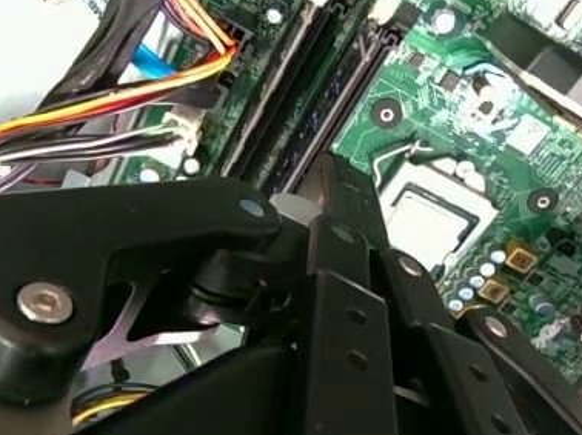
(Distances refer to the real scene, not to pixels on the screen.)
The estimated distance from point [250, 263] to point [63, 94] is 10 cm.
The actual distance between point [439, 111] and point [279, 234] is close to 13 cm.
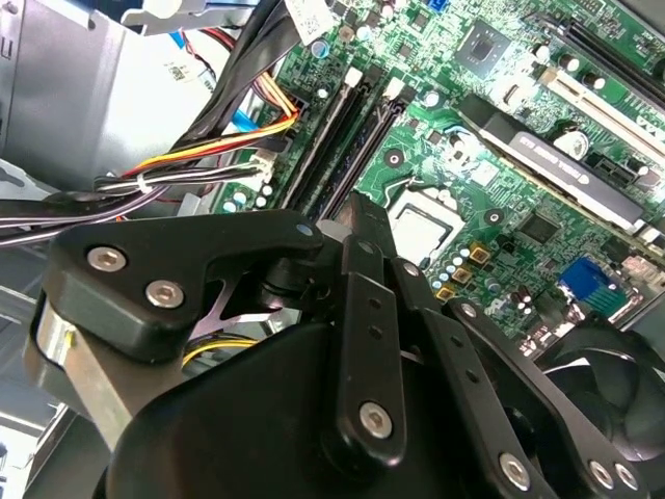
The estimated distance from point [324, 54] to point [123, 185] is 12 cm.
The actual distance between point [555, 90] and point [73, 117] is close to 28 cm.
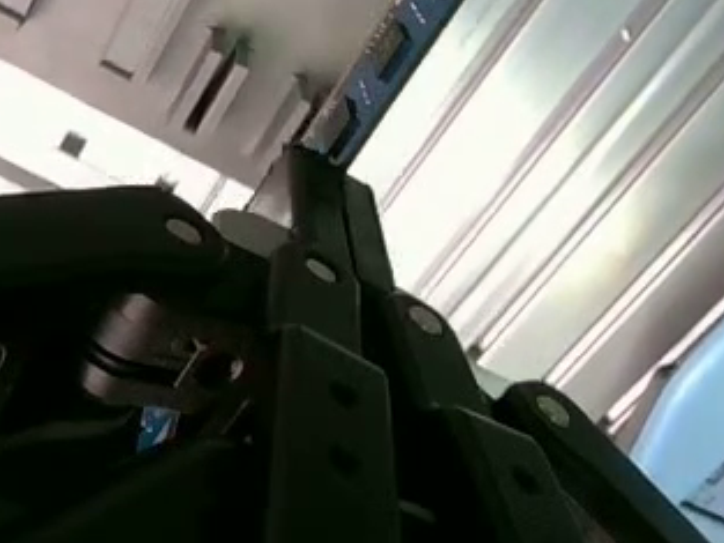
The estimated distance from point [519, 204] to point [105, 343] is 30 cm.
The actual distance between point [533, 370] and point [190, 481] is close to 36 cm.
